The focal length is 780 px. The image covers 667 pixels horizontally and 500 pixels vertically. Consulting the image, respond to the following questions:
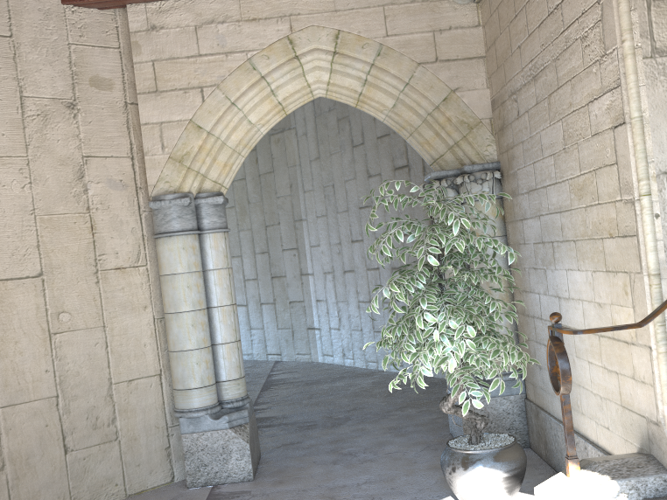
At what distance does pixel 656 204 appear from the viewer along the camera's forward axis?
272 cm

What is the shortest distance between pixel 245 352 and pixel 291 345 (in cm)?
103

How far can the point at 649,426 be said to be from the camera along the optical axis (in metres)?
2.87

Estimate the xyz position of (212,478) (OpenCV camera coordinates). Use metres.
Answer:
(-0.73, 1.37, 4.61)

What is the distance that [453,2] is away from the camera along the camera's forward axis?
4.73m

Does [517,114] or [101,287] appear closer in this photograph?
[517,114]

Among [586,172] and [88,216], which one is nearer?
[586,172]

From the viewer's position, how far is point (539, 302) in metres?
4.15

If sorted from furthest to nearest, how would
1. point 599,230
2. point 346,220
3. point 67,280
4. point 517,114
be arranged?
point 346,220 → point 67,280 → point 517,114 → point 599,230

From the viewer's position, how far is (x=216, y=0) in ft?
15.4

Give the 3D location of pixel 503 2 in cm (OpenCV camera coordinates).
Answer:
(91, -133, 419)

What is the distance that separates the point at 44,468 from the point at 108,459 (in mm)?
382

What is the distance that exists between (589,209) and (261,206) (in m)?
7.26

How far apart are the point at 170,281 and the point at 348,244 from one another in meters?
4.24

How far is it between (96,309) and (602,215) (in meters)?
2.90

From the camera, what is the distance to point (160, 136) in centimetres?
469

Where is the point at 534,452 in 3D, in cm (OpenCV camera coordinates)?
(118, 119, 454)

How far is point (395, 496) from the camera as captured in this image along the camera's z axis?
4.03 metres

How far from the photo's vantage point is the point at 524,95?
3.99 meters

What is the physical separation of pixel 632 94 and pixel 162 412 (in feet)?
10.9

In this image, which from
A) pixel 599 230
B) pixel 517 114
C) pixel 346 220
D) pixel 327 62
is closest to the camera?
pixel 599 230

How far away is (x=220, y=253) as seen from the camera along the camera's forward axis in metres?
4.81

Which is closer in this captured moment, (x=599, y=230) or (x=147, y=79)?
(x=599, y=230)
